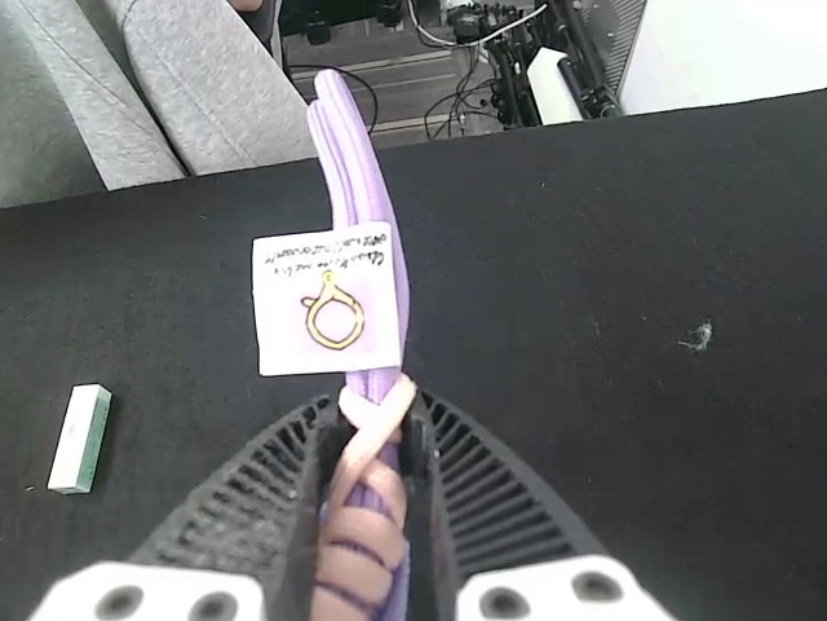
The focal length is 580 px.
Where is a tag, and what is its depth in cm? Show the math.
Position in the image: (323, 285)
Endpoints: (255, 305), (394, 294)
Apparent span = √((394 - 255)² + (305 - 294)²) = 139 px
Real span ≈ 3.2 cm
Distance from the camera = focal length × real span / apparent span = 580 × 3.2 / 139 = 13.4 cm
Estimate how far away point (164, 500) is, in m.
0.336
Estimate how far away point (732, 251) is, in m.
0.358
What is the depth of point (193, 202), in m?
0.426
